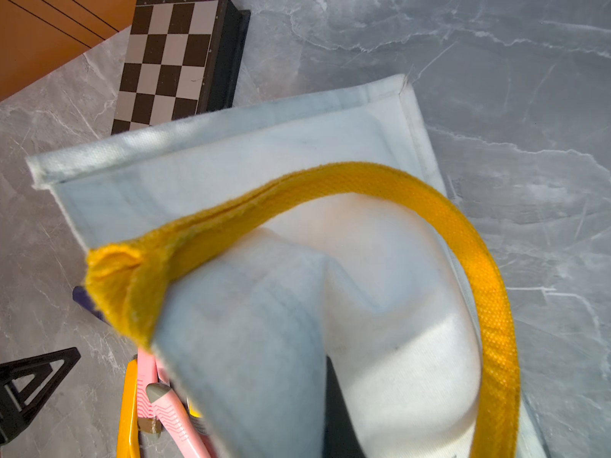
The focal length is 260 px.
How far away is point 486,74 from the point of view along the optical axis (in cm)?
22.1

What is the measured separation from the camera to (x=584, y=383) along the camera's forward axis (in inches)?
7.65

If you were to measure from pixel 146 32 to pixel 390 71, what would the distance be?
1.037 ft

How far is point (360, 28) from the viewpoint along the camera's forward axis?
265mm

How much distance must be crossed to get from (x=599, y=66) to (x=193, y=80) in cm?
38.4

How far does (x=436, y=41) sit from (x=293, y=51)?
15.2 centimetres

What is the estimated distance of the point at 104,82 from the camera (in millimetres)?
421

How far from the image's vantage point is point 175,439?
0.325 metres

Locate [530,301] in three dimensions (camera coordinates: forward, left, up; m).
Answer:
(0.208, -0.189, -0.056)

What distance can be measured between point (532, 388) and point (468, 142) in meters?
0.202

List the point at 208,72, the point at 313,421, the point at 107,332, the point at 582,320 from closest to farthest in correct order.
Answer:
the point at 313,421 → the point at 582,320 → the point at 208,72 → the point at 107,332

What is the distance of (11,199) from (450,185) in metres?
0.769

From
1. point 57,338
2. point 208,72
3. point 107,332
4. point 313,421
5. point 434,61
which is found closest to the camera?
point 313,421

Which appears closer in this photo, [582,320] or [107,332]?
[582,320]

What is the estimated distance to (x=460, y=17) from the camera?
230mm

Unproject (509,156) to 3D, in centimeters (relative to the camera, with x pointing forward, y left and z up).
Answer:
(21.4, -17.7, 5.9)

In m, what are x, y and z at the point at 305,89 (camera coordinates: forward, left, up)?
(0.288, -0.001, 0.147)

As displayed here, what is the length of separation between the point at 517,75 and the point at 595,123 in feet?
0.223

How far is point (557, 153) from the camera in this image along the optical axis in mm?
201

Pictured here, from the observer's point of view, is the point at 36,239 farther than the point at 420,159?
Yes

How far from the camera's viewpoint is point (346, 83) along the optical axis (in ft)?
0.885

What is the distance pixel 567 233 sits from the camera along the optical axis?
199mm

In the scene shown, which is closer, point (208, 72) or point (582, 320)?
point (582, 320)
